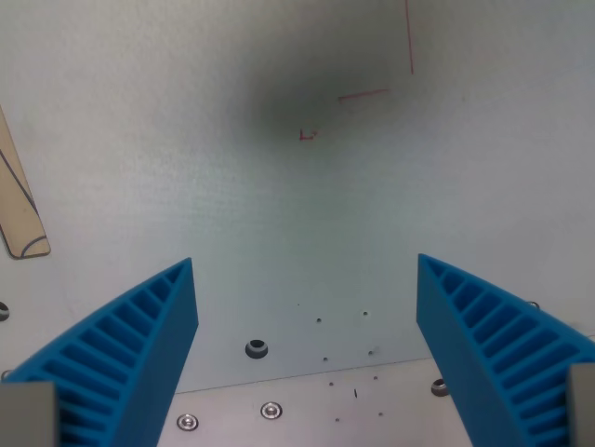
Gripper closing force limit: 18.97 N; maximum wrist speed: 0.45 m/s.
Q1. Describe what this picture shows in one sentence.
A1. A view down between two blue ribbed gripper fingers onto a mostly bare grey surface with a few red marks, some holes and screws, and a flat tan piece at the left edge.

Q2. Guess how far pixel (58,56) is from the lens.
A2. 35.9 cm.

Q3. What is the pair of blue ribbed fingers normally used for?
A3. They are used for grasping and holding objects.

Q4. How much larger is the depth of pixel (252,316) than that of pixel (424,63)?
A4. 7.9 cm.

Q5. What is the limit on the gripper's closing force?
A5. 18.97 N

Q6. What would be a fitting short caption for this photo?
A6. Gripper above a nearly empty grey work surface

